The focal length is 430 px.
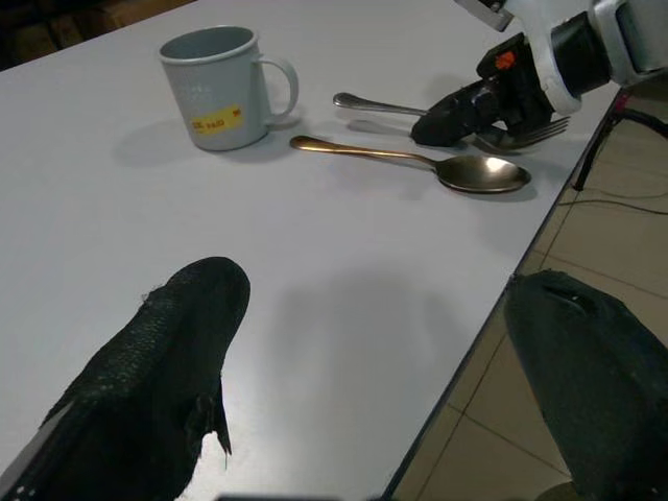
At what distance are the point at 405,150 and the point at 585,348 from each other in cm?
28.8

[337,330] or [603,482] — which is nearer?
[603,482]

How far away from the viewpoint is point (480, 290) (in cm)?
23.9

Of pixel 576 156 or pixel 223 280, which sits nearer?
pixel 223 280

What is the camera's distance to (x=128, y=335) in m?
0.065

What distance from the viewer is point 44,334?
230 mm

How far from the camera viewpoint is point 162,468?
64 mm

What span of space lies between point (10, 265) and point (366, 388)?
0.245 metres

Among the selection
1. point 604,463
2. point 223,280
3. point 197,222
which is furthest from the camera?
point 197,222

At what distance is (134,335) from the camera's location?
0.213 ft

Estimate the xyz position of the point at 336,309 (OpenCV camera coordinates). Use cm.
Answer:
(-0.1, 3.2, 23.4)

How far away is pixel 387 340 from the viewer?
0.219 meters

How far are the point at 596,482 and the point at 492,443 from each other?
2.718 feet

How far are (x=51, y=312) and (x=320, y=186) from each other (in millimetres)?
189

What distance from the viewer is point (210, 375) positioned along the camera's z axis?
0.078m

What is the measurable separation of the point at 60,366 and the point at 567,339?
0.233 m

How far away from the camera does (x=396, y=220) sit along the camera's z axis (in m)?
0.283

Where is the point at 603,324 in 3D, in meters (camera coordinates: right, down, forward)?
(0.046, 0.013, 0.073)

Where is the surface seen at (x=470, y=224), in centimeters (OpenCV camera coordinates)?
(8.7, -1.7, 27.6)

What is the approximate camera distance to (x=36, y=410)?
197mm

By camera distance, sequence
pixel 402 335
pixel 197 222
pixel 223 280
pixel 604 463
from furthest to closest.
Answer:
1. pixel 197 222
2. pixel 402 335
3. pixel 223 280
4. pixel 604 463

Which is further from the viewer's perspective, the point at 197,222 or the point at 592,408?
the point at 197,222

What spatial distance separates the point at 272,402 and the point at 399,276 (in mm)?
101
